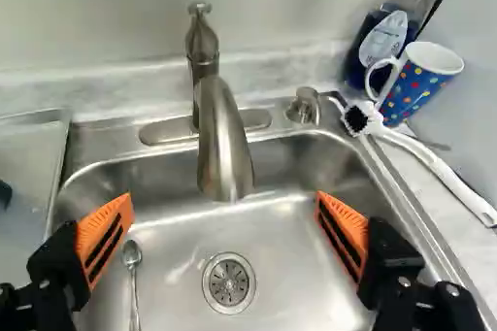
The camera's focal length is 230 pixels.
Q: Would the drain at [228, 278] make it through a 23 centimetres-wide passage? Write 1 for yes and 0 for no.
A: 1
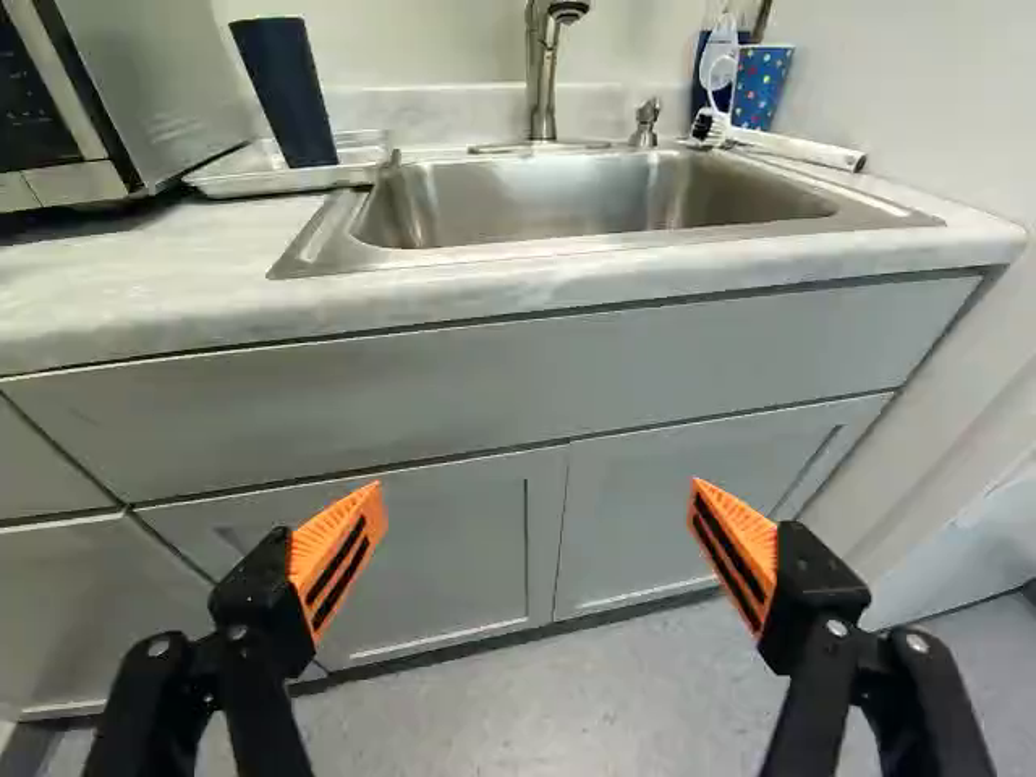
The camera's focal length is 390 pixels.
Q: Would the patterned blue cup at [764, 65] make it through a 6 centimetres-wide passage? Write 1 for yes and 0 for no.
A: 0
